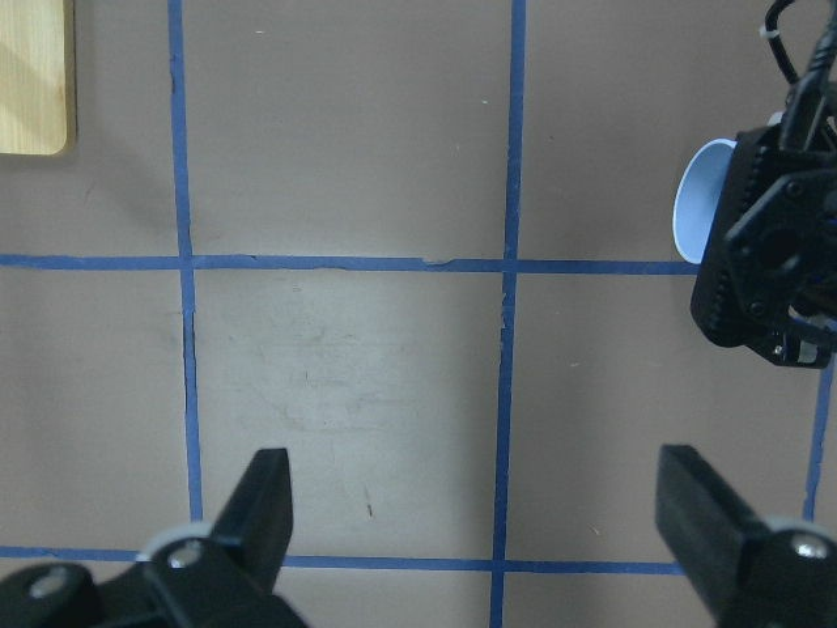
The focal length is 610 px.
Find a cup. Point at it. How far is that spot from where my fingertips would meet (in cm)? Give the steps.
Where the fingertips would meet: at (473, 460), depth ≈ 15.9 cm
Cup: at (701, 183), depth ≈ 42.0 cm
Forward = object depth − fingertip depth = 42.0 − 15.9 = 26.1 cm
Right of the fingertips ≈ 17.6 cm
Down from the fingertips ≈ -12.6 cm
Distance = √(forward² + right² + down²) = √(26.1² + 17.6² + (-12.6)²) = 33.9 cm
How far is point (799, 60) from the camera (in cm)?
42.2
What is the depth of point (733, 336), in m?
0.248
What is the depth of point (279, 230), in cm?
44.6
